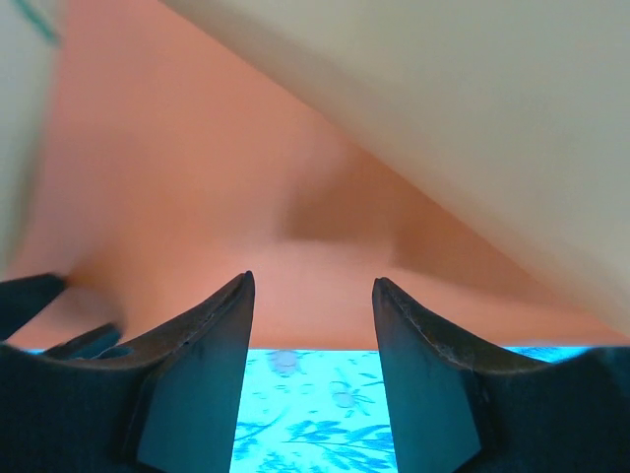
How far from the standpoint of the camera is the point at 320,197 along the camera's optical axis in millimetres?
176

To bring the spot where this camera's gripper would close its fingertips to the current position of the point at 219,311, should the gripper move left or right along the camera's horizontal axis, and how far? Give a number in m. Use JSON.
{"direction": "left", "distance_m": 0.025}

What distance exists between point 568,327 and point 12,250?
1.022 feet

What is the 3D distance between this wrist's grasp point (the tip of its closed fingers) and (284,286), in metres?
0.050

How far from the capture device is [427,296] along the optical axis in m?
0.178

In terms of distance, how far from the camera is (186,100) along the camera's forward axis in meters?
0.179

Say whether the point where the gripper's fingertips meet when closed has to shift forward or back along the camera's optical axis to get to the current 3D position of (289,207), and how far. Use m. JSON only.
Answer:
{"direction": "forward", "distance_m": 0.033}

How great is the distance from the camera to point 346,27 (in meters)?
0.151

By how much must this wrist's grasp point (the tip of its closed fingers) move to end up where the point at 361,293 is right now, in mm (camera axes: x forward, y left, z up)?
(37, -23, -9)

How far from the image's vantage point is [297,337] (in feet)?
0.671

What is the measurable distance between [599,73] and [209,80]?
153 millimetres

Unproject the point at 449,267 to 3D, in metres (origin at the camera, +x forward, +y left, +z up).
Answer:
(0.171, -0.058, -0.014)

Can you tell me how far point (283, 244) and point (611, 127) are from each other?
0.140 metres

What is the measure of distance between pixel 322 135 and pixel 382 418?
0.494 ft

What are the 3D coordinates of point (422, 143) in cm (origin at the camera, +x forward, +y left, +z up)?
(15.7, -4.3, 3.7)

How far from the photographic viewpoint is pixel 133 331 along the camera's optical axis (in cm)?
23.6

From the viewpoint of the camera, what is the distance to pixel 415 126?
15.6 cm

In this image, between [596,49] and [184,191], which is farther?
[184,191]

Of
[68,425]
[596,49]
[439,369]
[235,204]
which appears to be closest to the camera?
[68,425]

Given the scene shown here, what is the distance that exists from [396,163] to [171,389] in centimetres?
12.6

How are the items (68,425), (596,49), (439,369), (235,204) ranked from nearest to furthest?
(68,425) → (439,369) → (596,49) → (235,204)

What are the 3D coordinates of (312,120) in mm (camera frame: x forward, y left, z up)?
(166, 2, 49)

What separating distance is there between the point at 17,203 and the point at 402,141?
0.738ft

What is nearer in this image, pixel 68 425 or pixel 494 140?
pixel 68 425

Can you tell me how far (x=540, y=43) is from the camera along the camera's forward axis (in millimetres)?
136

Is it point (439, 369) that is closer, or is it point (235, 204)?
point (439, 369)

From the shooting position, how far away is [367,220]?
174mm
